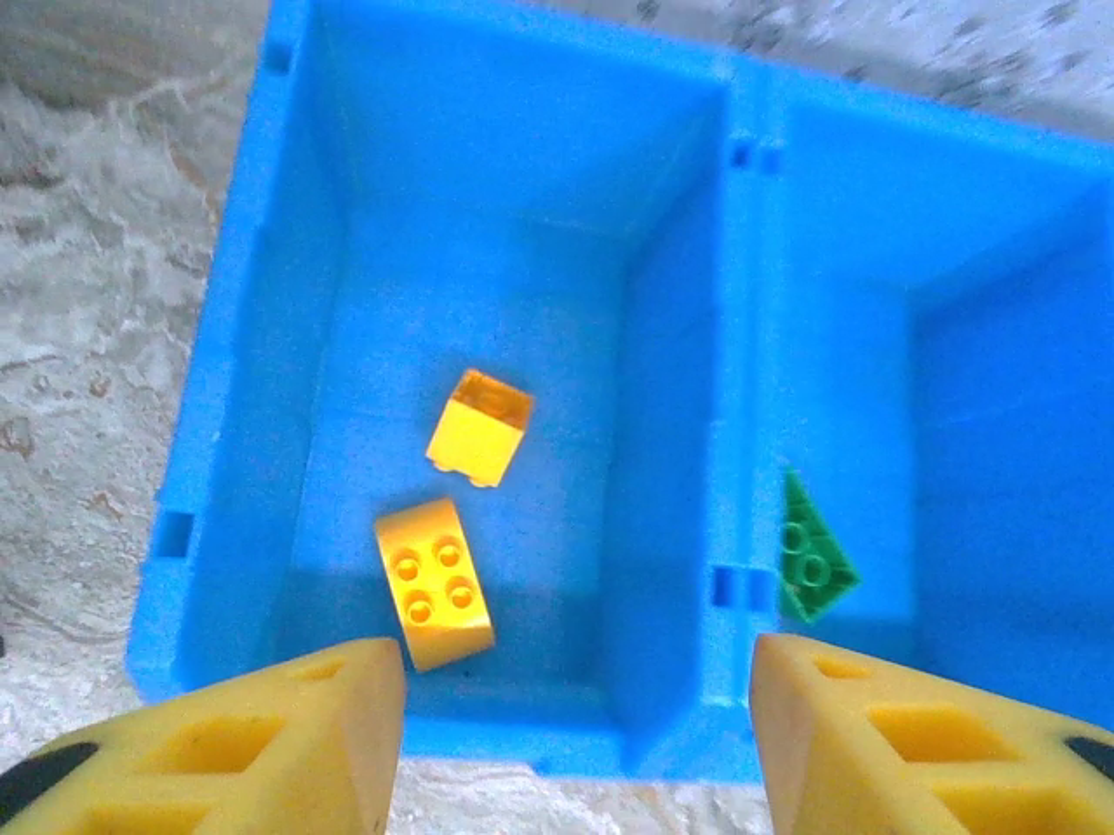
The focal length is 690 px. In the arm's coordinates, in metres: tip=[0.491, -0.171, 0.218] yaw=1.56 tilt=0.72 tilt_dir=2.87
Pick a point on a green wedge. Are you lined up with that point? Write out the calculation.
Green wedge: pixel (810, 561)
Going straight down, the gripper lands at: (472, 618)
Error right in the image ~ 0.141 m
Error up in the image ~ 0.023 m
Image right, in the arm's axes = (cos(yaw), sin(yaw)) = (cos(1.56), sin(1.56)) = (0.011, 1.000)
Image up, in the arm's axes = (-sin(yaw), cos(yaw)) = (-1.000, 0.011)
Move = error right * image right + error up * image up = 0.141 * (0.011, 1.000) + 0.023 * (-1.000, 0.011) = (-0.021, 0.141) m
Target = tip + move = (0.491, -0.171) + (-0.021, 0.141) = (0.470, -0.030) m
Distance to move = sqrt((-0.021)**2 + 0.141**2) = 0.143 m
Lined up (within 0.02 m)? 0.143 >= 0.02, so no
